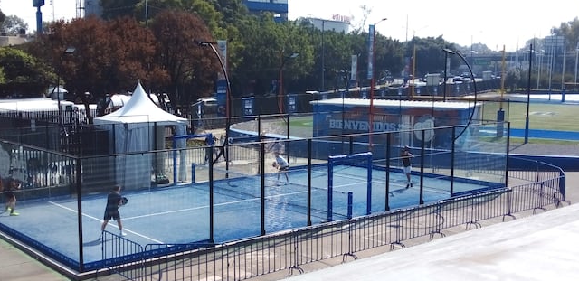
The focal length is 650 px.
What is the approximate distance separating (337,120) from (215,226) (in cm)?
1936

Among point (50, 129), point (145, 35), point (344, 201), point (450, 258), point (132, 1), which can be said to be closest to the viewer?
point (450, 258)

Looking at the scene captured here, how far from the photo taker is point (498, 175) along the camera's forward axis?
25183 millimetres

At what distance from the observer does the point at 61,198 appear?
19.6 m

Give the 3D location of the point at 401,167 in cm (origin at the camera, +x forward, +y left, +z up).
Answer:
(2754, -468, -114)

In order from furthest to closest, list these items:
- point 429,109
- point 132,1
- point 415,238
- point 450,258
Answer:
point 132,1 → point 429,109 → point 415,238 → point 450,258

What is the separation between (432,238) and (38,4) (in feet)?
183

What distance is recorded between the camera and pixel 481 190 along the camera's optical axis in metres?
24.1

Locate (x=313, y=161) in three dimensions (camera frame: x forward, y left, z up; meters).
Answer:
(32.73, -1.20, -1.04)

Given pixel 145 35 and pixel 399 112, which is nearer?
pixel 399 112

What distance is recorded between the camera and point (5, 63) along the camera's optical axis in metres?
54.9

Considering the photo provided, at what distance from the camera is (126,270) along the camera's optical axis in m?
14.5

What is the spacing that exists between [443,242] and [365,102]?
23.8 m

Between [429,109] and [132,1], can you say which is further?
[132,1]

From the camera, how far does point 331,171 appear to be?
19.5 m

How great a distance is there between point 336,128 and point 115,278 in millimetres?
23684

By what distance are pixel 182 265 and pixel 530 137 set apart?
3479 cm

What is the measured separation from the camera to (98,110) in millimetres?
42187

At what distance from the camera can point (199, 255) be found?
15.6m

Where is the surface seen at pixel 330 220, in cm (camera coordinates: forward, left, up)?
(1896, -119, -234)

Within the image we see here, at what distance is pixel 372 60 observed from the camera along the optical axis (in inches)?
1398

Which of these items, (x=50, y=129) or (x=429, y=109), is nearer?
(x=50, y=129)

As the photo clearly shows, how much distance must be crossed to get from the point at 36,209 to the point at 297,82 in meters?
62.5
